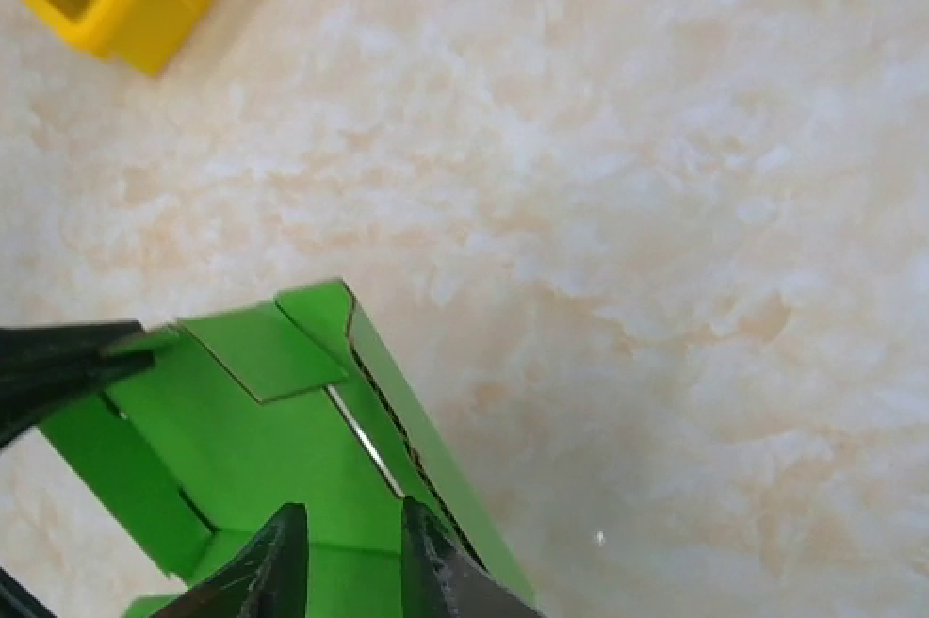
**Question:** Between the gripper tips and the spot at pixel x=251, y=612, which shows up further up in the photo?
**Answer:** The gripper tips.

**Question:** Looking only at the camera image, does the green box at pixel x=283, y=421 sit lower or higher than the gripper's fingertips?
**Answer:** Higher.

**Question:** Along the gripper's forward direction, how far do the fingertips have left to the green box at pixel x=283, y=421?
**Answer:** About 0.038 meters.

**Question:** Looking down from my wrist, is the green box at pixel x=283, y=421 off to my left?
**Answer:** Yes.

